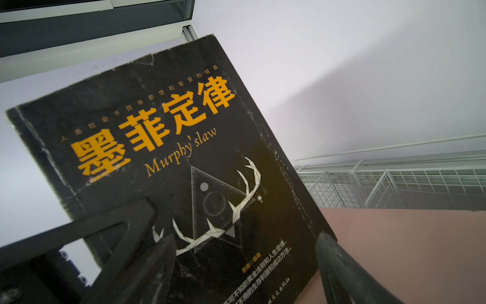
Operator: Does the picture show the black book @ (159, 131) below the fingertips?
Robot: no
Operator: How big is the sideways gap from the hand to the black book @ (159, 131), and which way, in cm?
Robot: left by 6.0 cm
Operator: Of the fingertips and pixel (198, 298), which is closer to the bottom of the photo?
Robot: pixel (198, 298)
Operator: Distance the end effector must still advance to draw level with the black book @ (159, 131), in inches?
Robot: approx. 2.1 in
